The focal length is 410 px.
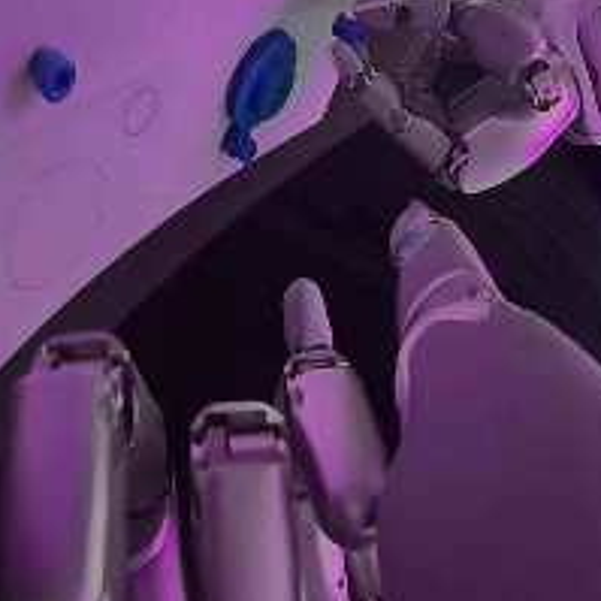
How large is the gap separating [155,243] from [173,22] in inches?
6.23

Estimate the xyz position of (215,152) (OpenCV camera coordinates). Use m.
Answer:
(-0.064, -0.087, 0.300)

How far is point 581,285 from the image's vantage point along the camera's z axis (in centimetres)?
167.6

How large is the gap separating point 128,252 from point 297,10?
17.8cm

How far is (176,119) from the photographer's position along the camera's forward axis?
0.24m

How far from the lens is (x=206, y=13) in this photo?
0.20 m

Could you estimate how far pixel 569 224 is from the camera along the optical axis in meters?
1.86

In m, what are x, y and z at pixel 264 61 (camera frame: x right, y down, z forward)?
(-0.029, -0.125, 0.259)

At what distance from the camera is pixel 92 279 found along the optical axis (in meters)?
0.25

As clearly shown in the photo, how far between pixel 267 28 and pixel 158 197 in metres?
0.11

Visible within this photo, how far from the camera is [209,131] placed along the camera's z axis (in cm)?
27.8

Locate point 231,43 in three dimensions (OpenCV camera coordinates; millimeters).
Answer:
(-47, -123, 235)

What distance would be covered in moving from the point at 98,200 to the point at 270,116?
0.13m

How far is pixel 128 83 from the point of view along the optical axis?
188mm

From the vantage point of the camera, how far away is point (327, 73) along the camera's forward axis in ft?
1.25

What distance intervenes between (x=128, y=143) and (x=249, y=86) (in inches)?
3.39

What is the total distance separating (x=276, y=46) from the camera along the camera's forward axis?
0.26 metres
